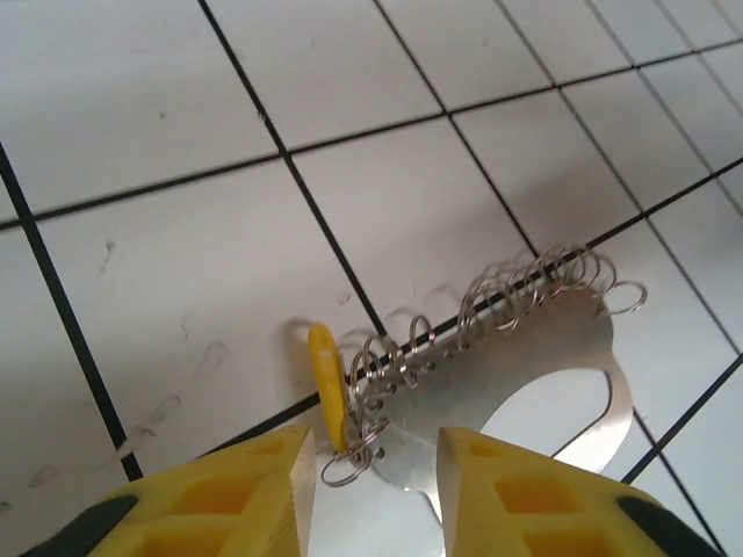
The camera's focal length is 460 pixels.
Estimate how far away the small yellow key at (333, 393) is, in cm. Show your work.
True size ≈ 4.5 cm
Edges: (318, 323), (345, 448)
Size in the image = √((345 − 318)² + (448 − 323)²) = 128 px
Distance = focal length × true size ÷ size in the image = 460 × 4.5 ÷ 128 = 16.2 cm
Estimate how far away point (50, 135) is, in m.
0.169
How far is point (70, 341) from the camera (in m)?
0.147
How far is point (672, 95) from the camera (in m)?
0.350
